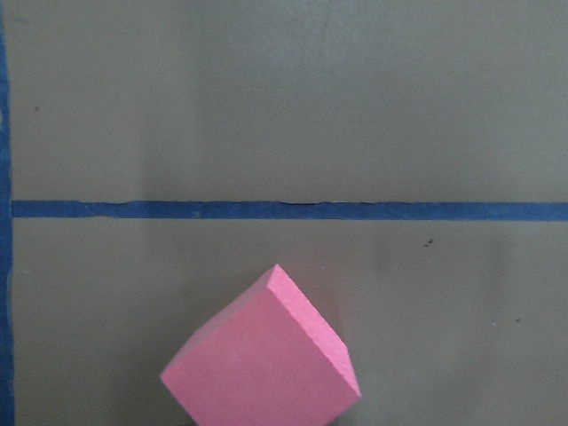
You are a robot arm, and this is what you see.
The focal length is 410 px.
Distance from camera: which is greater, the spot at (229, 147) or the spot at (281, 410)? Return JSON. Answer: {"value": "spot at (229, 147)"}
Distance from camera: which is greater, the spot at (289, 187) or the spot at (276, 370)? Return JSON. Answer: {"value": "spot at (289, 187)"}
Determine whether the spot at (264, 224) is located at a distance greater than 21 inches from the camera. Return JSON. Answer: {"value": false}
